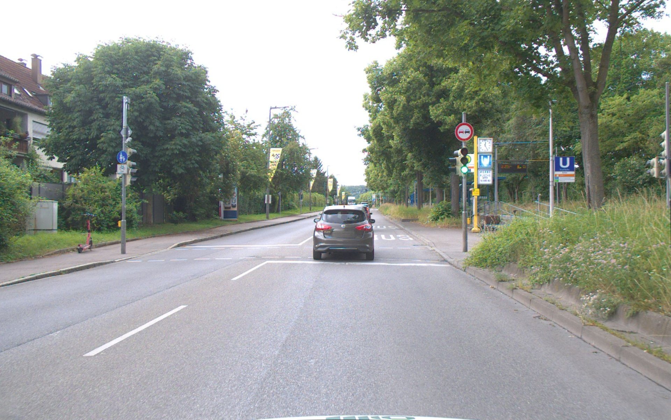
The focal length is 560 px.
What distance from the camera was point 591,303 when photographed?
7837 mm

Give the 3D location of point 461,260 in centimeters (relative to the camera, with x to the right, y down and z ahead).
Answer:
(315, 135, 1471)

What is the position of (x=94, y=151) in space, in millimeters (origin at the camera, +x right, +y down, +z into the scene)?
(-14600, -3100, 33469)

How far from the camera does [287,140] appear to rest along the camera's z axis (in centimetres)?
7572

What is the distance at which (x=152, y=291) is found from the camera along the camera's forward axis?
10.4m

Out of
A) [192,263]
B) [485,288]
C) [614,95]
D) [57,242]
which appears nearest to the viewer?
[485,288]

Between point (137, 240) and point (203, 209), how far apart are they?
52.3ft

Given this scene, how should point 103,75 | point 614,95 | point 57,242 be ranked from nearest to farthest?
1. point 57,242
2. point 103,75
3. point 614,95

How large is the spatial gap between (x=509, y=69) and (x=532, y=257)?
15.4 ft

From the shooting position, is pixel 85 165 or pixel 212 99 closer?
pixel 85 165

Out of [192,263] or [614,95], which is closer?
[192,263]

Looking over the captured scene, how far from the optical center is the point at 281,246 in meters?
21.4

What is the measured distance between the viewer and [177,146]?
28435 millimetres

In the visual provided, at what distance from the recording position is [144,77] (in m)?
34.2

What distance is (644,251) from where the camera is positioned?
7116mm

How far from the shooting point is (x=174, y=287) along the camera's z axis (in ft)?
35.9

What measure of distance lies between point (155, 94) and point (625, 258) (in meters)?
26.6

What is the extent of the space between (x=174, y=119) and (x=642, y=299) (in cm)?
2599

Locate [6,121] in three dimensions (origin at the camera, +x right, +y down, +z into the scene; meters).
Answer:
(-20.69, -4.99, 34.94)

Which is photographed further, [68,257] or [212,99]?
[212,99]

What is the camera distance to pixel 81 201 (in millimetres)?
24744

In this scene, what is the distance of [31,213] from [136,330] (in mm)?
12319

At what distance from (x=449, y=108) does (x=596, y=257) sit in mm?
24895
